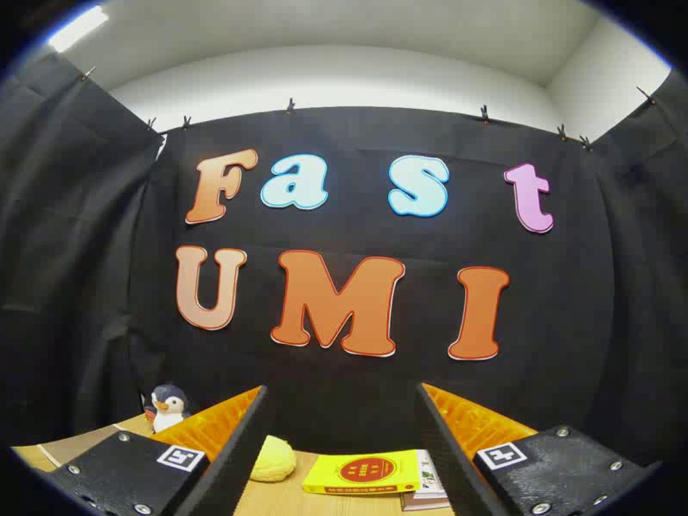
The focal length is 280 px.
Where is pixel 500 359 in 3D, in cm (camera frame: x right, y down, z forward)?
(48.3, 35.4, 72.8)

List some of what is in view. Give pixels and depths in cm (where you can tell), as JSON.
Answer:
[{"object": "table", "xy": [339, 512]}, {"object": "toy penguin", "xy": [168, 407], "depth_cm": 56.7}, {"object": "yellow book", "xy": [362, 473], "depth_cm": 46.4}]

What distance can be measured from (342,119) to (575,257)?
104.2cm

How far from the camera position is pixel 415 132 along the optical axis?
935 millimetres

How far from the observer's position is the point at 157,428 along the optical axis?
1.729ft

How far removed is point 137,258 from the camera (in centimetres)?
101.9

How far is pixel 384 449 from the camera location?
704 mm

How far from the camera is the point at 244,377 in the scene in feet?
2.748

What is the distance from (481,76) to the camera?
3.518 ft

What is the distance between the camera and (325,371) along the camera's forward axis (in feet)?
2.627

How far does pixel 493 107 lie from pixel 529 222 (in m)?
0.690

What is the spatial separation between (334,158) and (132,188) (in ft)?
3.302

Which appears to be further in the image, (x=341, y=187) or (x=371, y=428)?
(x=341, y=187)

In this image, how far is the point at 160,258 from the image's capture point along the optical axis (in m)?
1.020

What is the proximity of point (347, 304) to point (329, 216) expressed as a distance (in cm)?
32.6

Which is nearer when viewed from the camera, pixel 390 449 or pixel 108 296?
pixel 390 449

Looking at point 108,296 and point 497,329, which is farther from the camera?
point 108,296

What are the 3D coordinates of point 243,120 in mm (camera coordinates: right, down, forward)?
(-456, -723, 1094)
